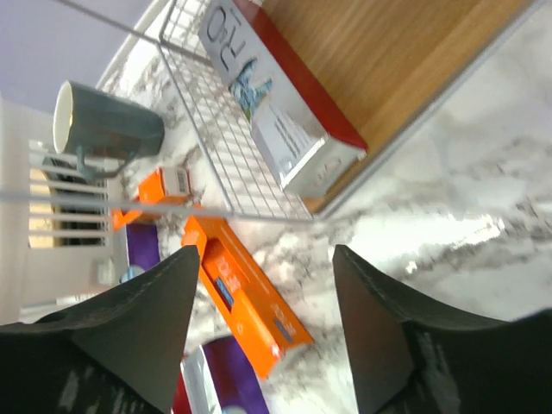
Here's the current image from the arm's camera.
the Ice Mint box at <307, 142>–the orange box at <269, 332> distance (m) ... 0.138
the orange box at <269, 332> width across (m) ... 0.048
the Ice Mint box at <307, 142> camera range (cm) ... 19.7
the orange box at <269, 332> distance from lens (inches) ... 9.6
